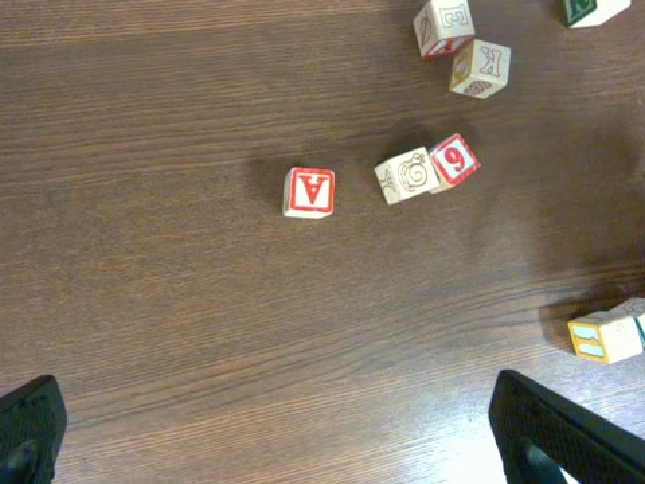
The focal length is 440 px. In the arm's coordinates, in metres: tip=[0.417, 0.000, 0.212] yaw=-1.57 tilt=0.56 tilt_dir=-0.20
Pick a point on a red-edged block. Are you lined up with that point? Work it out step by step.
Red-edged block: pixel (311, 182)
Spot straight below the gripper: (238, 318)
Offset right in the image ≈ 0.046 m
Offset up in the image ≈ 0.093 m
Image right, in the arm's axes = (cos(yaw), sin(yaw)) = (cos(-1.57), sin(-1.57)) = (0.001, -1.000)
Image up, in the arm's axes = (-sin(yaw), cos(yaw)) = (1.000, 0.001)
Move = offset right × image right + offset up × image up = 0.046 × (0.001, -1.000) + 0.093 × (1.000, 0.001) = (0.093, -0.046) m
Target = tip + move = (0.417, 0.000) + (0.093, -0.046) = (0.510, -0.046) m
Distance to move = √(0.093² + (-0.046)²) = 0.104 m
Lined up (within 0.02 m)? 0.104 ≥ 0.02, so no
